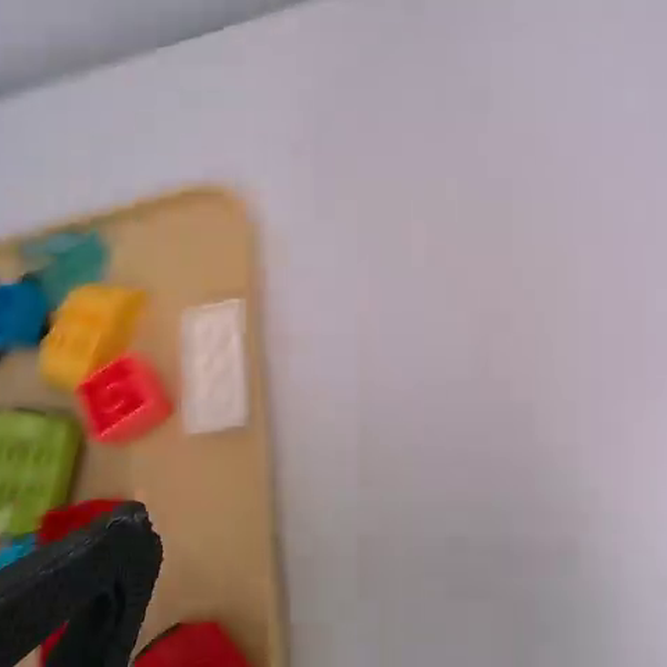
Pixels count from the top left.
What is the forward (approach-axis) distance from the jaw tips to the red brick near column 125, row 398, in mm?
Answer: 149 mm
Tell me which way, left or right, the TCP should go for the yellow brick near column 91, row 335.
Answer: Left
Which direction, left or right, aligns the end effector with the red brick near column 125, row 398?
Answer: Left
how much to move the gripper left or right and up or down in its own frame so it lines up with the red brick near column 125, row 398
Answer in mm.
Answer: Left: 138 mm, down: 66 mm
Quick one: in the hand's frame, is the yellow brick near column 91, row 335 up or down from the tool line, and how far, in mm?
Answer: Down: 46 mm
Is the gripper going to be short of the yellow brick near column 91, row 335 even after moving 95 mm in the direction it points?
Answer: Yes
